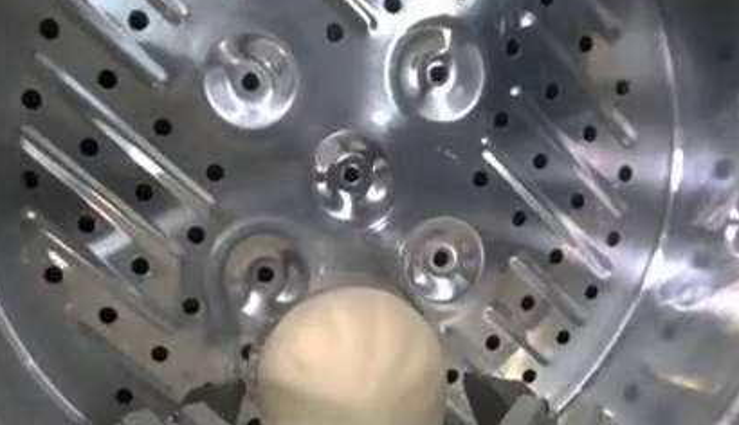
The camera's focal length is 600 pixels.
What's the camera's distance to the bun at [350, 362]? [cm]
22.3 centimeters or so.
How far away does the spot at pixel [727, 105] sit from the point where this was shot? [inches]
I'd estimate 9.6 inches.
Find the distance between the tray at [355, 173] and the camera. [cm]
Roughly 24.1 centimeters from the viewpoint.
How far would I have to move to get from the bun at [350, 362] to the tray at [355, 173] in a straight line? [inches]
It's about 2.9 inches.
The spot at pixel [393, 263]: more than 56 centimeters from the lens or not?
no
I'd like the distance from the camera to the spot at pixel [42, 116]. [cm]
Depth: 20.9 centimeters.
